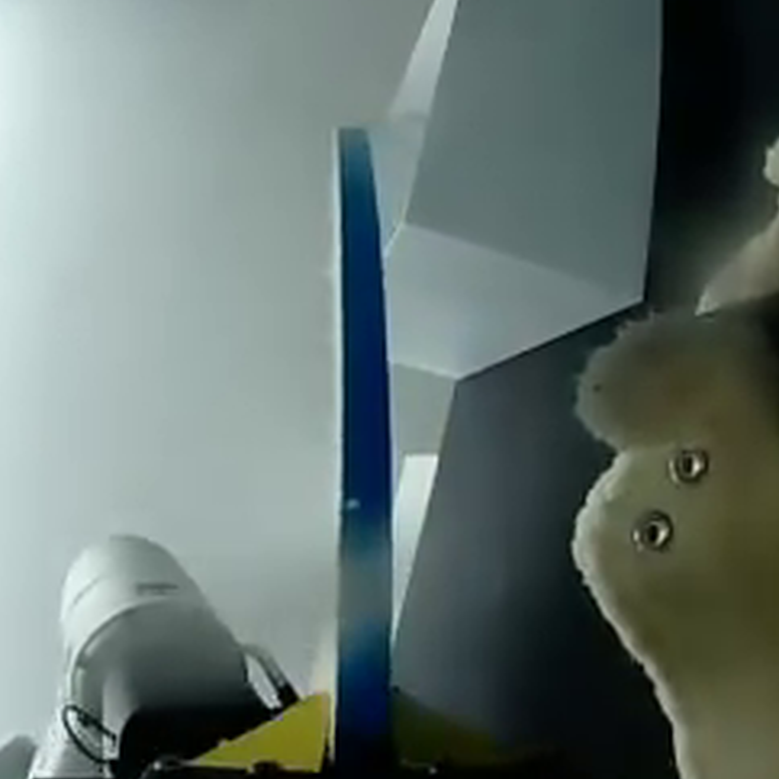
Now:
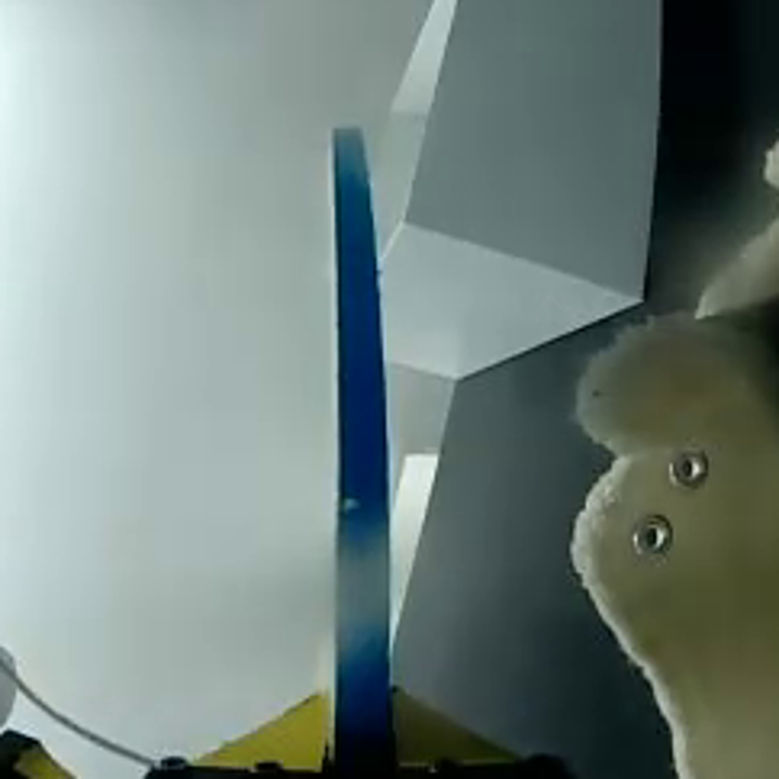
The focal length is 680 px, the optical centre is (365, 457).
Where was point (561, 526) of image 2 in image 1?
[562, 523]
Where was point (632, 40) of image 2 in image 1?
[632, 40]
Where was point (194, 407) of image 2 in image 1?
[194, 407]
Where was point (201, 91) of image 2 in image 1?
[201, 91]
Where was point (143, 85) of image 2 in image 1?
[143, 85]
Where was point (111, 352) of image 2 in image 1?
[111, 352]
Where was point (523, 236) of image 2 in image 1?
[523, 235]
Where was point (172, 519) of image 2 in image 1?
[172, 519]
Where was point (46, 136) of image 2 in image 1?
[46, 136]
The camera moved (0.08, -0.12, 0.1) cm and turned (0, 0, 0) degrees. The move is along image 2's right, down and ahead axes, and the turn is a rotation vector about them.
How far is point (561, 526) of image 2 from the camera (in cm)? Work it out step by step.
Match in image 1: (562, 523)
Lens distortion: small
With the camera's turn undone = (562, 523) rotated by (0, 0, 0) degrees = (562, 523)
Disparity in y = 523 − 526 = -3 px, too small to triangulate
Depth ≈ 39.5 cm
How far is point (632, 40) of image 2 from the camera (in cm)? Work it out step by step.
Match in image 1: (632, 40)
Lens distortion: too large to triangulate
Depth ≈ 35.6 cm
